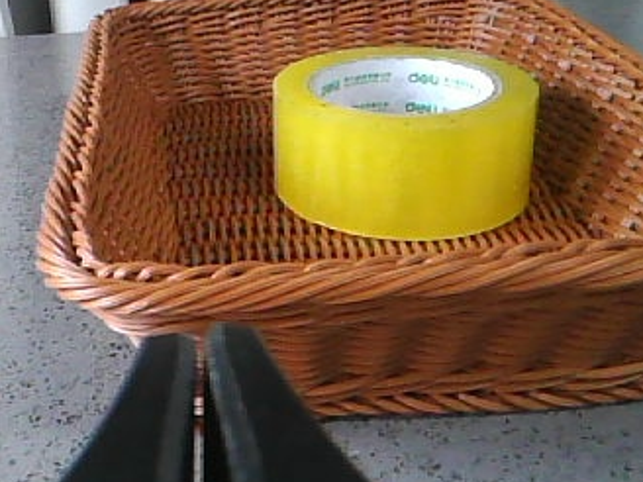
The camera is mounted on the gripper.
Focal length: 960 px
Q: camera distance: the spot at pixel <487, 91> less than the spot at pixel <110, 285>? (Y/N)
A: N
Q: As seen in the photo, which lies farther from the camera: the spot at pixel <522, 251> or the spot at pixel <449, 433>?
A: The spot at pixel <449, 433>
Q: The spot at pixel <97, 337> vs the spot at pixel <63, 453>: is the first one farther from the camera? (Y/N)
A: Y
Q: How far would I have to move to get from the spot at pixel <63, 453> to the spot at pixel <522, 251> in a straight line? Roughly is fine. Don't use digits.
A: One hundred forty-nine millimetres
